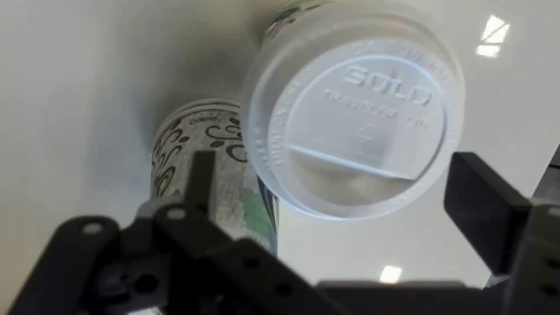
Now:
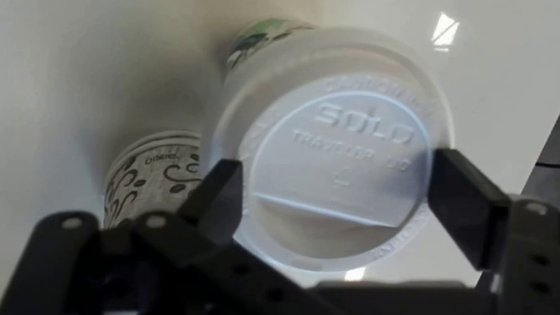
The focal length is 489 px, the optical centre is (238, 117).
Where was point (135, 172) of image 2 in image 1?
[180, 131]
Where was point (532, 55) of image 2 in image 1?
[555, 41]
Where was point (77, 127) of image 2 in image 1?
[130, 91]
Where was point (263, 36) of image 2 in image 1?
[296, 9]
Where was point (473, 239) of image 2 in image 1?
on the gripper
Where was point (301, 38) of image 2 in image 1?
[331, 8]
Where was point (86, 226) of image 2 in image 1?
on the gripper
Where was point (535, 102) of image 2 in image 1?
[557, 88]
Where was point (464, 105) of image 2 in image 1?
[486, 87]
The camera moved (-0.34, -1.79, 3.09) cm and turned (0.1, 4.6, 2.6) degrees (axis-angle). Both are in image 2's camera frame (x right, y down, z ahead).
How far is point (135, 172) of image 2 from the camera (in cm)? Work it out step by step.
Same point in image 1: (180, 131)
Lens distortion: small
With the camera's turn undone = (180, 131) rotated by (-0.1, -4.6, -2.6) degrees = (140, 136)
Shift in y = 136 - 172 = -36 px
Pixels from centre = 136 - 117 = 19 px
Depth = (focal length * move down - pixels from centre * move ahead) / shift = (489 * (-1.79) - 19 * 3.09) / (-36) = (-875.31 - 58.71) / (-36) = -934.02 / (-36) = 25.9 cm
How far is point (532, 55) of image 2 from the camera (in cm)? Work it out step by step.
Same point in image 1: (555, 41)
Lens distortion: small
With the camera's turn undone = (555, 41) rotated by (-0.1, -4.6, -2.6) degrees = (498, 33)
Shift in x = 498 - 532 = -34 px
Pixels from centre = 498 - 238 = 260 px
Depth = (focal length * move right - pixels from centre * move ahead) / shift = (489 * (-0.34) - 260 * 3.09) / (-34) = (-166.26 - 803.4) / (-34) = -969.66 / (-34) = 28.5 cm
